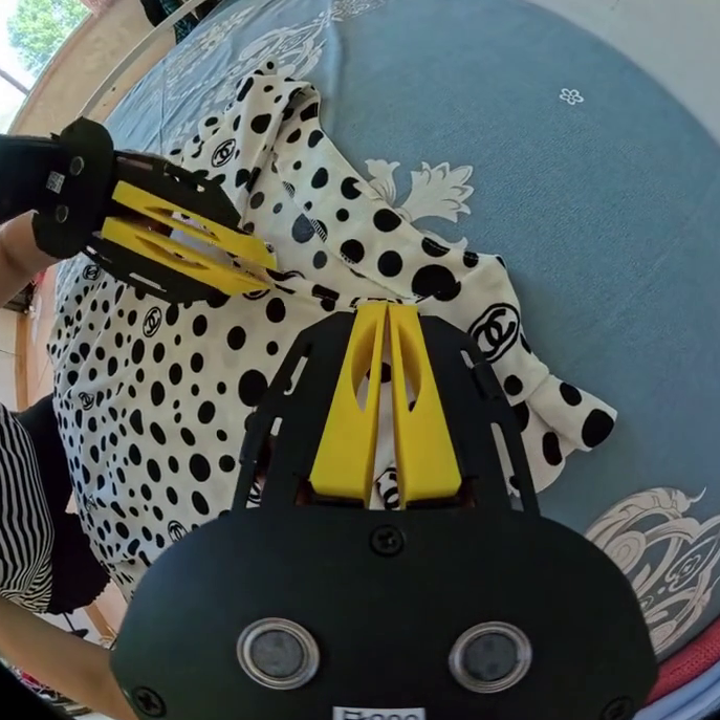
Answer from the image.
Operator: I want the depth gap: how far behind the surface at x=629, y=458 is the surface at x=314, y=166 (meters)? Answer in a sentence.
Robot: Taking the surface at x=629, y=458 as the reference, the surface at x=314, y=166 is farther away by 0.082 m.
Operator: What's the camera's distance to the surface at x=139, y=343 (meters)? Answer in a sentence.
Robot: The camera sees the surface at x=139, y=343 at a depth of 0.307 m.
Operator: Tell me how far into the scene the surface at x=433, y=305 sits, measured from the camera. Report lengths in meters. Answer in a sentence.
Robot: The distance from the camera to the surface at x=433, y=305 comes out to 0.180 m.
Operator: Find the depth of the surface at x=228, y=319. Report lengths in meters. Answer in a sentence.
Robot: The range from the camera to the surface at x=228, y=319 is 0.259 m.
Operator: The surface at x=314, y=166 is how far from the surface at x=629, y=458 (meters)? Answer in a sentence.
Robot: The estimated distance from the surface at x=314, y=166 to the surface at x=629, y=458 is 0.350 m.
